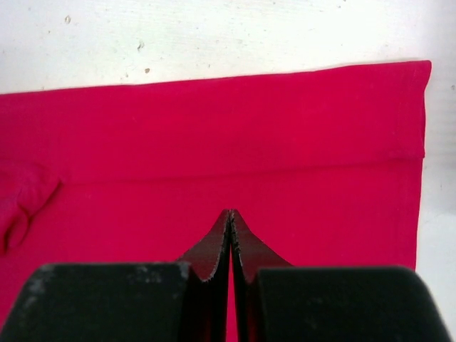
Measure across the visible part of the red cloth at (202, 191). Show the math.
Actual size ~ 42.8 cm
Edges: (46, 204), (420, 173)
Size in pixels = sqrt((420 - 46)**2 + (204 - 173)**2) = 375 px
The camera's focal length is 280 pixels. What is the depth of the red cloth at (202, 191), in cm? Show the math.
Distance from the camera = focal length * actual size / size in pixels = 280 * 42.8 / 375 = 32.0 cm
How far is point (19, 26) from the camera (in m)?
0.317
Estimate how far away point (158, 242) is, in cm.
32.7
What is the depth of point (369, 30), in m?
0.283
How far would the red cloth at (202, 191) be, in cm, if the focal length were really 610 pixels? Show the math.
Distance from the camera = focal length * actual size / size in pixels = 610 * 42.8 / 375 = 69.6 cm
